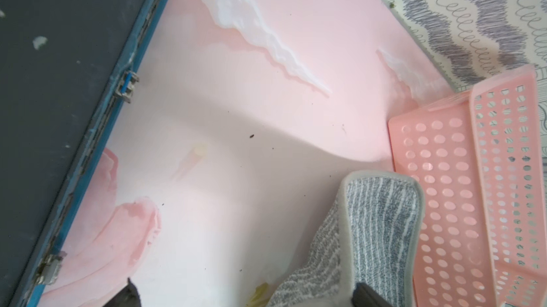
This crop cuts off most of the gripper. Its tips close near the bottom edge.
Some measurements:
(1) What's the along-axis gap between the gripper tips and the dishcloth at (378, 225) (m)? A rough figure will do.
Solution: 0.12 metres.
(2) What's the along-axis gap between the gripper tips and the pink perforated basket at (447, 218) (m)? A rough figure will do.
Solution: 0.14 metres.
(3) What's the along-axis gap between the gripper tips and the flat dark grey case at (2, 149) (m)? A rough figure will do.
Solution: 0.02 metres.
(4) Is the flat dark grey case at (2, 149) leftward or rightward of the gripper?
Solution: Left.
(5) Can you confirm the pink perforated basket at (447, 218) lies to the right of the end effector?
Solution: Yes.
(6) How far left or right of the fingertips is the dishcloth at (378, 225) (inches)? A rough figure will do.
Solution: Right 6 inches.
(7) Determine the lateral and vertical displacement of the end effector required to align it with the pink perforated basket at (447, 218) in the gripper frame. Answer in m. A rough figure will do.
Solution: Right 0.23 metres, then down 0.07 metres.
